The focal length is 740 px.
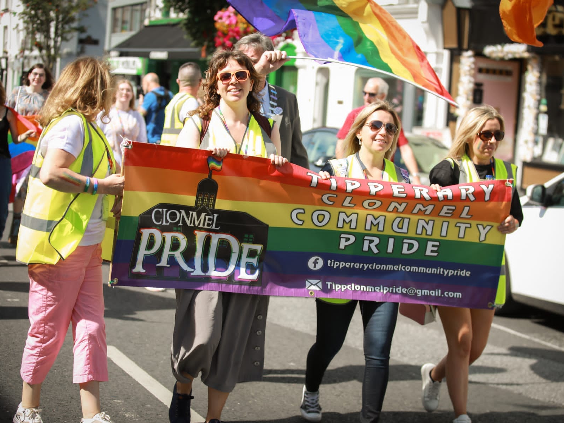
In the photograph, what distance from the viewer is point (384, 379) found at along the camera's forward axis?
13.0 feet

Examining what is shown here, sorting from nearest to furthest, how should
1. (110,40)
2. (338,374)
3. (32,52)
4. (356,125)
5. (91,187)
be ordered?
(91,187) → (356,125) → (338,374) → (32,52) → (110,40)

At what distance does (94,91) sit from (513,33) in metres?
2.62

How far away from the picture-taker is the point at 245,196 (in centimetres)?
402

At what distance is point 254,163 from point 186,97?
12.3ft

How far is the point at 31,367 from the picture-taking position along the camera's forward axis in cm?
363

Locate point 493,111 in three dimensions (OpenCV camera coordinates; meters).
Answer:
(1.35, -0.64, 4.75)

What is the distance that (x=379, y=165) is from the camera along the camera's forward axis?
14.5 feet

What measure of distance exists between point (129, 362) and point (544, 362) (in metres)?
3.48

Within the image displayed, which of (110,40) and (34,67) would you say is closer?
(34,67)

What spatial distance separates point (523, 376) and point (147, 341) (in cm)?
297

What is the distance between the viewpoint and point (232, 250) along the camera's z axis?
3998mm

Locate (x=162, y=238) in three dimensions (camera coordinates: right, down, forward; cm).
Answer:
(-63, 14, 390)

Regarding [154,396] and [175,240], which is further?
[154,396]

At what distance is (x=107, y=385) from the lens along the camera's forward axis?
15.4 ft

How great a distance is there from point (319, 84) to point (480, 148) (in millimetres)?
18042

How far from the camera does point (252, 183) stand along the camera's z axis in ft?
13.2

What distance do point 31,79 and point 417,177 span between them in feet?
15.3

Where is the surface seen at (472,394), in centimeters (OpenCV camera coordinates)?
(137, 132, 537)

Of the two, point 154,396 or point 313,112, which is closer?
point 154,396

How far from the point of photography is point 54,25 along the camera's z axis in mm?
7107

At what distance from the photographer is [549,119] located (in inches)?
638

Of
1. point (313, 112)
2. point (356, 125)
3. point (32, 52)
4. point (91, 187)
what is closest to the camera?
point (91, 187)
